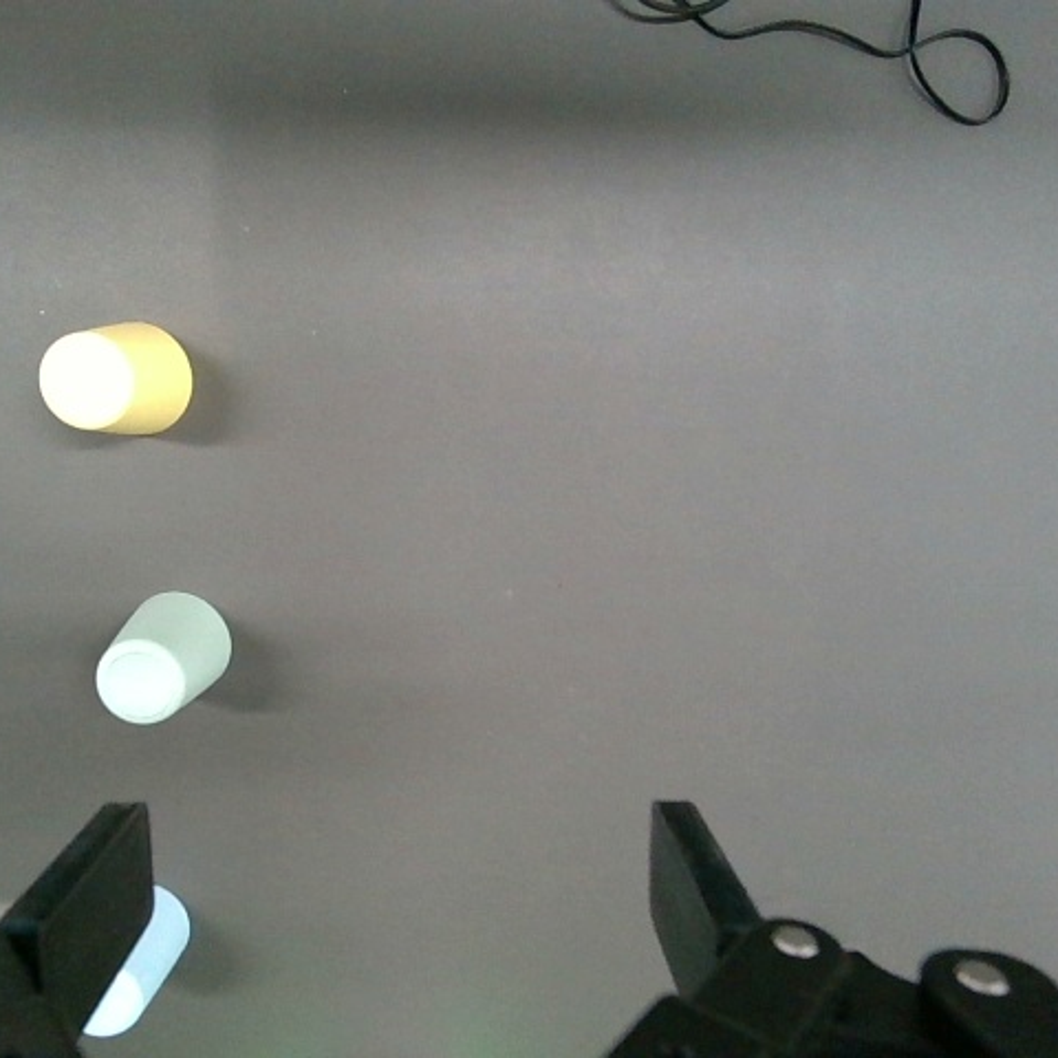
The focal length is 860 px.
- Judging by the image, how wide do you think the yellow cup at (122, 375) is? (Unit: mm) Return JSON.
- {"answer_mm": 67}
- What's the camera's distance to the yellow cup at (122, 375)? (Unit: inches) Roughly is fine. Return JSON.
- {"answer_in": 20}
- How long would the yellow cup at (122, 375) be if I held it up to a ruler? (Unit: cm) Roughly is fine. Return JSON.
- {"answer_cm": 10}
